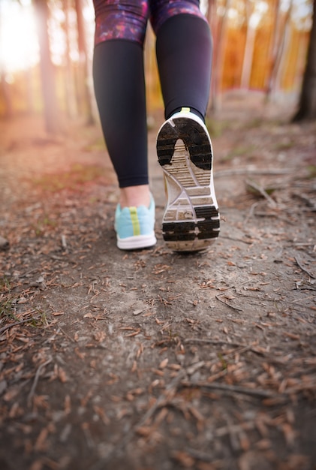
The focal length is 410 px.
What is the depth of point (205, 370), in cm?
51.6
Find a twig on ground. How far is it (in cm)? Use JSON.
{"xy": [230, 389], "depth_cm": 48.6}
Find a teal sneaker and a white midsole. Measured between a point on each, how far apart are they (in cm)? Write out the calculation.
Teal sneaker: at (187, 183), depth: about 67.4 cm
White midsole: at (136, 242), depth: about 79.8 cm
Offset in the image plane: about 13.2 cm
Depth offset = 79.8 - 67.4 = 12.4 cm
Total distance = sqrt(offset in the image plane^2 + depth offset^2) = sqrt(13.2^2 + 12.4^2) = 18.1 cm
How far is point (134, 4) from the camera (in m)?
0.691
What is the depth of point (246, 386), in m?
0.488
